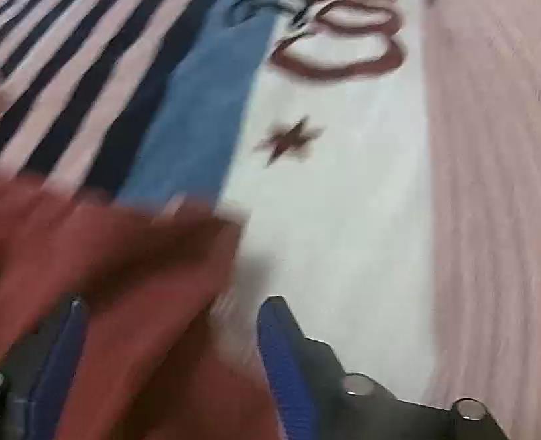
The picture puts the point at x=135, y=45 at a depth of 33.3 centimeters.
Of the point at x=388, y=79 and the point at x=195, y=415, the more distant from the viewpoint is the point at x=388, y=79.
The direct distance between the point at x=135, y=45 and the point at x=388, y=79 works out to 22.4 centimeters.
